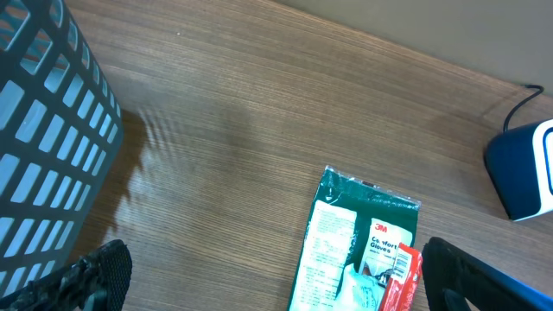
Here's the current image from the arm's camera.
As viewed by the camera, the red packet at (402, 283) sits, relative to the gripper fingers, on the right.
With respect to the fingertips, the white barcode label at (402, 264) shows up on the right side of the frame.
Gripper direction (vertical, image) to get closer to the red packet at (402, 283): down.
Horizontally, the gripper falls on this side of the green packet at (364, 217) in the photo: left
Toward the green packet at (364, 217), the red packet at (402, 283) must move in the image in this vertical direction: up.
